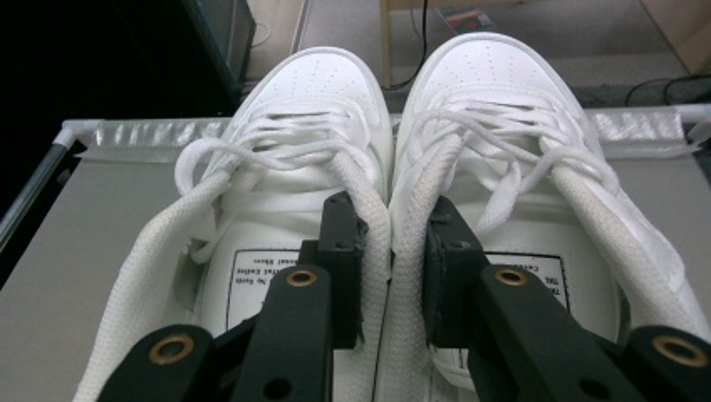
From the camera's viewpoint, the closer of pixel <138, 153> and pixel <418, 62> is pixel <138, 153>.
From the camera's viewpoint, the closer of pixel <621, 46> and pixel <143, 190> is pixel <143, 190>.
From the camera's viewpoint, the closer of pixel <69, 161> and pixel <192, 51> is pixel <69, 161>.
Along the camera's viewing axis, pixel <629, 25> is 167 cm out.
Measured point to point, pixel <629, 25> and pixel <192, 51> are 190 cm apart.
